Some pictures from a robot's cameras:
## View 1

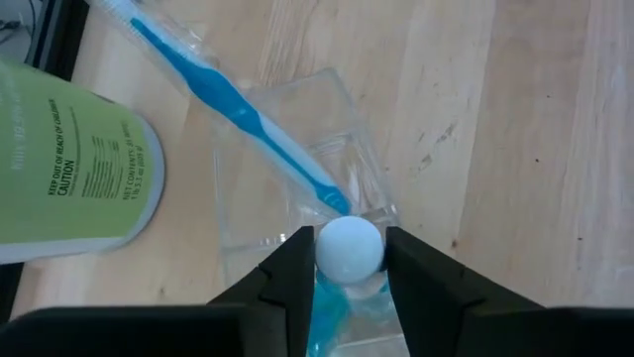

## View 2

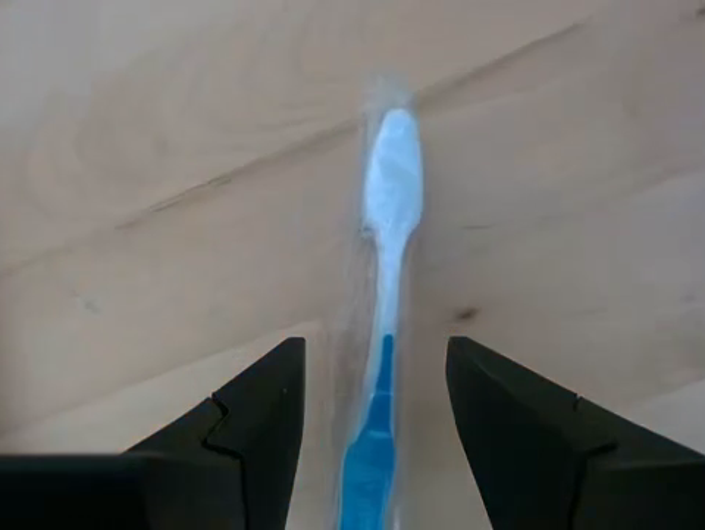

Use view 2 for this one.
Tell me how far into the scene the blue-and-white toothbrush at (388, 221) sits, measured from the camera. 120 millimeters.
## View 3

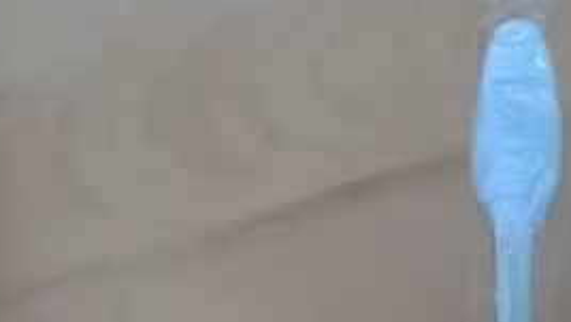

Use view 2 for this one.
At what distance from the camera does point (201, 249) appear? 129 millimeters.
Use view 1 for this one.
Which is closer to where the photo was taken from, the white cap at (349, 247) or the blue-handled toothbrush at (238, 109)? The white cap.
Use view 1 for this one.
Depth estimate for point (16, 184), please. 133 millimeters.
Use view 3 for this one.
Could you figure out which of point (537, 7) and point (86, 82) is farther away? Point (86, 82).
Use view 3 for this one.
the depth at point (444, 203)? 137 millimeters.
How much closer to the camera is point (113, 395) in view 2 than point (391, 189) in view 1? 61 millimeters.
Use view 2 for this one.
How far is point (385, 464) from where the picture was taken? 114 millimeters.
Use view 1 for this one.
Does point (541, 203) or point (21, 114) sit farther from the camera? Point (541, 203).
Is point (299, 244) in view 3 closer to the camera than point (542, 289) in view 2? No.
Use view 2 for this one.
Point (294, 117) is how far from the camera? 130 millimeters.
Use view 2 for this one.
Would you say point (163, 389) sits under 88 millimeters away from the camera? No.
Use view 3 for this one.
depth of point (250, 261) 147 millimeters.
